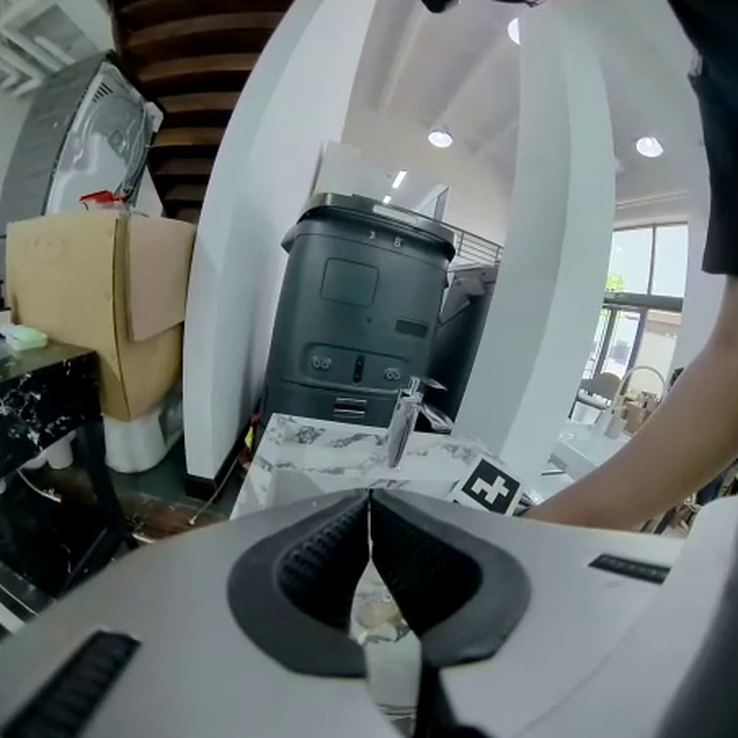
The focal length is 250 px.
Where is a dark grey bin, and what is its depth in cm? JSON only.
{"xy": [358, 332], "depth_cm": 73.2}
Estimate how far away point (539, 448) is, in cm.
57.9
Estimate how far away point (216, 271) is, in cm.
55.5
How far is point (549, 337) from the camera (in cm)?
49.3
